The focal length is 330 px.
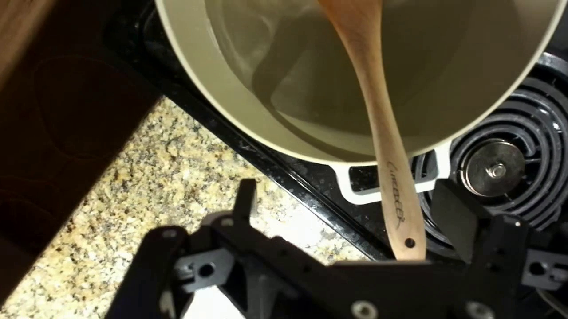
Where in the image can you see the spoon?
(386, 129)

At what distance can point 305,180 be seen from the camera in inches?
13.92

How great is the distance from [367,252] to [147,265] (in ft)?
1.051

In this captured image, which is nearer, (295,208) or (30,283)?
(295,208)

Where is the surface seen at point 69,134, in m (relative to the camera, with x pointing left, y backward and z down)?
(0.837, -1.257, -0.098)

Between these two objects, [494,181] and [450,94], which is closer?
[450,94]

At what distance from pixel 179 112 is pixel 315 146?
8.38 inches

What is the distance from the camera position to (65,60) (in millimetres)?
1180

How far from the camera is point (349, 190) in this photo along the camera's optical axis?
0.233 metres

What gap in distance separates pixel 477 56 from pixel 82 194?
57.84 inches

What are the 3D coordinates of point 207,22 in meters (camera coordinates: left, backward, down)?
(0.065, -0.266, -0.113)

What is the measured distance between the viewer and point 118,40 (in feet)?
1.003

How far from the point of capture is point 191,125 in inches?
15.43

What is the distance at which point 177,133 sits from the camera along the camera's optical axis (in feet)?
1.295

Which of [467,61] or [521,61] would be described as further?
[467,61]

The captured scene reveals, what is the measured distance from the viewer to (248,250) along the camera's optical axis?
95 millimetres

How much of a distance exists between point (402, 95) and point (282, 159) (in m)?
0.134

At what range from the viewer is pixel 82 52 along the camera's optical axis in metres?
1.171
